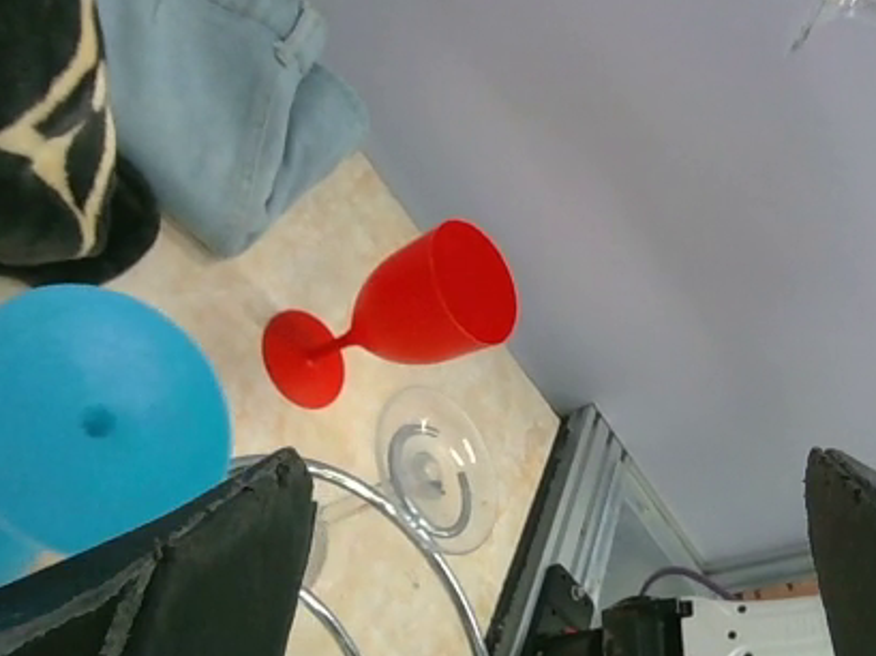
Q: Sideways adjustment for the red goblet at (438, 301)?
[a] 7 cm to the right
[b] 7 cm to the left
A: b
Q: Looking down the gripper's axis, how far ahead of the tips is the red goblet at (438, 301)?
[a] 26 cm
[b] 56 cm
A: a
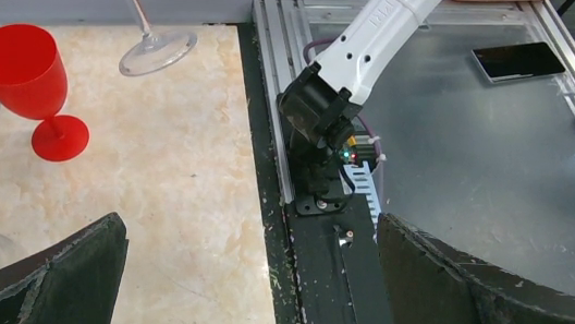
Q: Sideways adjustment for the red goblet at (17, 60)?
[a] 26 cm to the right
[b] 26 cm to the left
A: b
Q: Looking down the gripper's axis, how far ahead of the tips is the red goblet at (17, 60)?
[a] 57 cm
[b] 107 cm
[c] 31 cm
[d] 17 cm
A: c
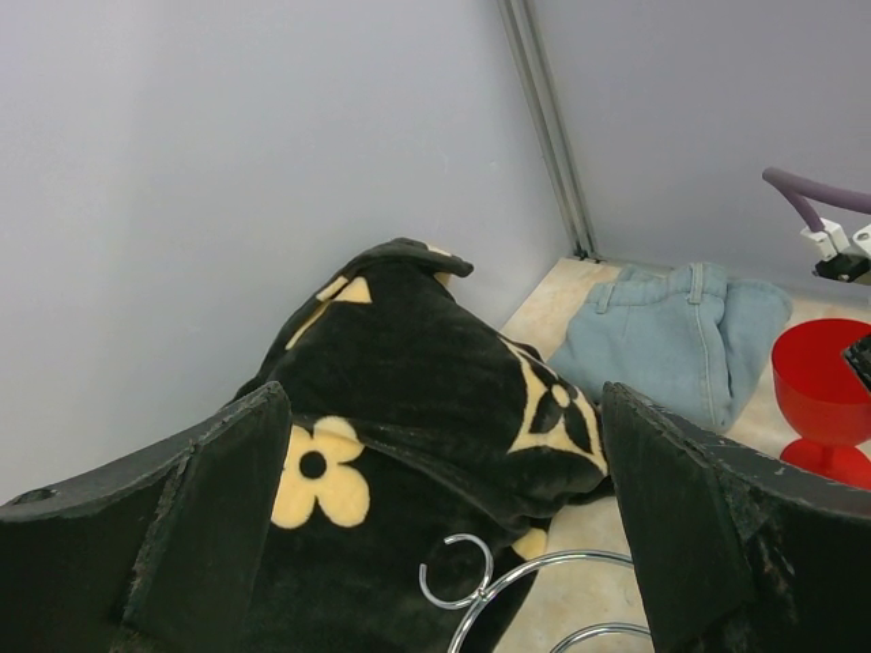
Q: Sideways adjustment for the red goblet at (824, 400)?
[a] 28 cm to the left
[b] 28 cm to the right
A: b
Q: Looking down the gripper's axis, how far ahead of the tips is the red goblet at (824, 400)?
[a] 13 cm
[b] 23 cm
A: a
